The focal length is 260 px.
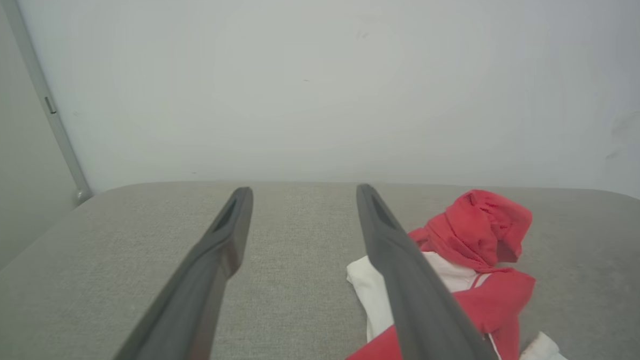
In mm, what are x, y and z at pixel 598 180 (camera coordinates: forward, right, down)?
(715, 786, 2)

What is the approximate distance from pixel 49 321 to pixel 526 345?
17.33 inches

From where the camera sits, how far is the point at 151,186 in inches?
18.15

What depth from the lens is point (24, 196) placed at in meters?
0.476

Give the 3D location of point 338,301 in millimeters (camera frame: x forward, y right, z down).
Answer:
(262, 18, 120)

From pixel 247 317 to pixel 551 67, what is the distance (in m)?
0.763

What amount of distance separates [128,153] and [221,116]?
250 millimetres

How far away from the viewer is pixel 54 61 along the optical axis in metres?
0.496

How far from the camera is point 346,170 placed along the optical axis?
652 mm

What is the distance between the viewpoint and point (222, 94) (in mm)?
552

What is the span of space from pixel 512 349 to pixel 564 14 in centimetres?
67.0

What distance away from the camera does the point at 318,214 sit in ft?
1.265

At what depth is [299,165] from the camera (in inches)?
25.22

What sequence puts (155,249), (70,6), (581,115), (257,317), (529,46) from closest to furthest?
(257,317) < (155,249) < (70,6) < (529,46) < (581,115)

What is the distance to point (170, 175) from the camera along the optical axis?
638 millimetres

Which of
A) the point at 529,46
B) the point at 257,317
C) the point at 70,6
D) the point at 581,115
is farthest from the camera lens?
the point at 581,115

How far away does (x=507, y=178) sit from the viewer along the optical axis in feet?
2.265

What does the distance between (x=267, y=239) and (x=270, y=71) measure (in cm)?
36.1

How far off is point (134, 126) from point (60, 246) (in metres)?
0.339

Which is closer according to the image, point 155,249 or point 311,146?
point 155,249

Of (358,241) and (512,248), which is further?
(358,241)

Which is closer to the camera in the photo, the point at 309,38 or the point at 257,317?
the point at 257,317

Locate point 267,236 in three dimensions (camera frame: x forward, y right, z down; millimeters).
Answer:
(340, -68, 73)
